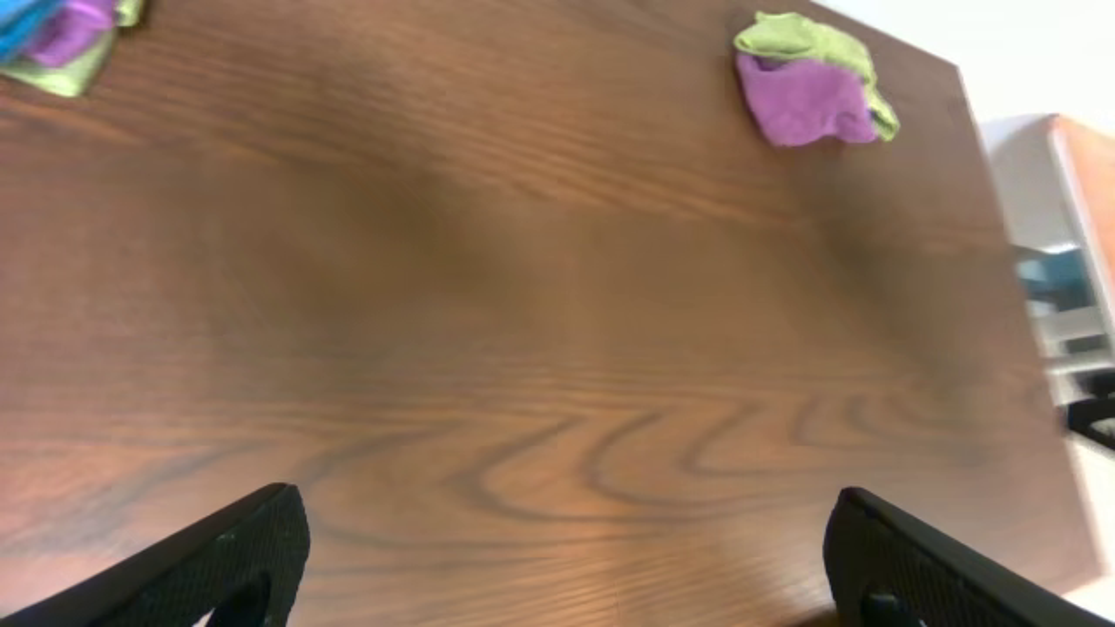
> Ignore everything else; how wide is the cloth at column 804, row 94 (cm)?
I'd say 8.8 cm.
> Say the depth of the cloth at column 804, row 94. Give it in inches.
Its depth is about 23.9 in.
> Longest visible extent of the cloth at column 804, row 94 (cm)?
I make the cloth at column 804, row 94 about 13.4 cm.
